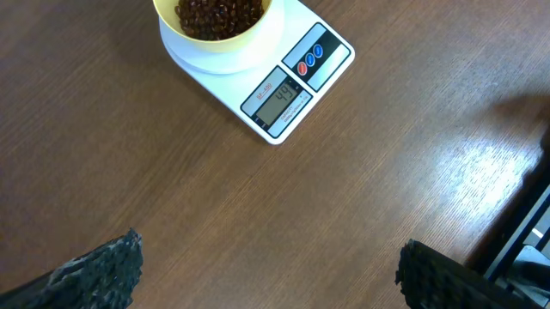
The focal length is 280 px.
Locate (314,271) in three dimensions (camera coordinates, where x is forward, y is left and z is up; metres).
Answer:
(0.312, -0.045, -0.131)

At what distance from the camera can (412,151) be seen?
1.089 ft

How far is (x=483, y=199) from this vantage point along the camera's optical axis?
1.067 feet

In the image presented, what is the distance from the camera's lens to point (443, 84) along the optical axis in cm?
34.4

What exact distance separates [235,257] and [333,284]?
0.114 meters

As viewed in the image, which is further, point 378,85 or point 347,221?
point 378,85

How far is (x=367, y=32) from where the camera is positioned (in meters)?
0.352

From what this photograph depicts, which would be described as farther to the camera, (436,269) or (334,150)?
(334,150)

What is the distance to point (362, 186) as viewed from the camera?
0.326 m

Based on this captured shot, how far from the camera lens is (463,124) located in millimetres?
337

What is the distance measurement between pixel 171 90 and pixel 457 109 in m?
0.351

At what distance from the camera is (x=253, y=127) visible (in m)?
0.316

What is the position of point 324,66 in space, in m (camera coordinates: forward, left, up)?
(0.327, -0.058, 0.104)

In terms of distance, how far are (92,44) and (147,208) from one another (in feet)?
0.717

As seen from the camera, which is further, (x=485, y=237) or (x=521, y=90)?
(x=521, y=90)

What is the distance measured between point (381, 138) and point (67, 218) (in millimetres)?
377

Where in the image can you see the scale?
[331, 63]
